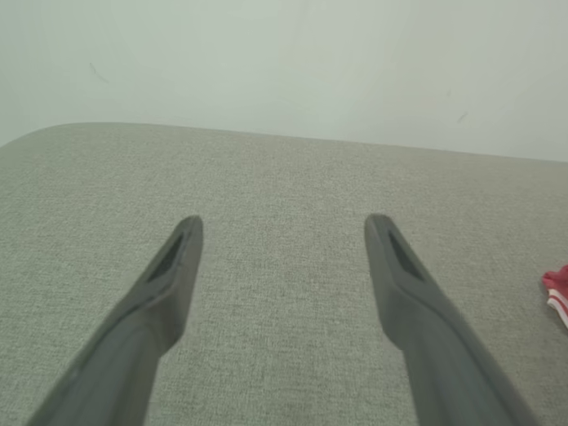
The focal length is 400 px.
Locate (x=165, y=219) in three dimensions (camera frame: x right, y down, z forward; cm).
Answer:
(-8.9, 0.4, 29.7)

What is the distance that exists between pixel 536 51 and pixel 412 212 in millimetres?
432

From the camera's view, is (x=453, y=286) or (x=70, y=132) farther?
(x=70, y=132)

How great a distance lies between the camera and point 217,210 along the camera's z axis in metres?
0.308

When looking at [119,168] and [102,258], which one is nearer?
[102,258]

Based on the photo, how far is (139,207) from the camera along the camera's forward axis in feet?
1.014

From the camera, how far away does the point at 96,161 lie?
1.251ft

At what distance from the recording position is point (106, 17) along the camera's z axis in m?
0.563

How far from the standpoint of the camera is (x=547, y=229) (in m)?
0.322

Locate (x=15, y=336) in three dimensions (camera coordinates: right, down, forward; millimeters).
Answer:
(-147, 68, 211)

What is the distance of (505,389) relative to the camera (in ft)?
0.202

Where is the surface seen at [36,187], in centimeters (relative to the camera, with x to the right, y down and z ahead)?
(-21.4, -2.2, 33.6)

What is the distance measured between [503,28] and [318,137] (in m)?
0.304

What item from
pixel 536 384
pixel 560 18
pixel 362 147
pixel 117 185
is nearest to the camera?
pixel 536 384

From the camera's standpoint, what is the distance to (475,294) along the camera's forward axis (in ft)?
0.828

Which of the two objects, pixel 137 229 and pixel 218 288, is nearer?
pixel 218 288

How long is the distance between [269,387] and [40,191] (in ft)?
0.862

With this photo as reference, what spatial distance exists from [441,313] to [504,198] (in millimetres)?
333

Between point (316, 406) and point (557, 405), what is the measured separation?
0.124m

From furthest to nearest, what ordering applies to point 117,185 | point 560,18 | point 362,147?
1. point 560,18
2. point 362,147
3. point 117,185

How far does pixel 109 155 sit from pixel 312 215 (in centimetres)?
22.1

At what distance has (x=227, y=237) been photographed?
0.283 meters

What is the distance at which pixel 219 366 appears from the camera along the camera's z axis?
0.668 ft
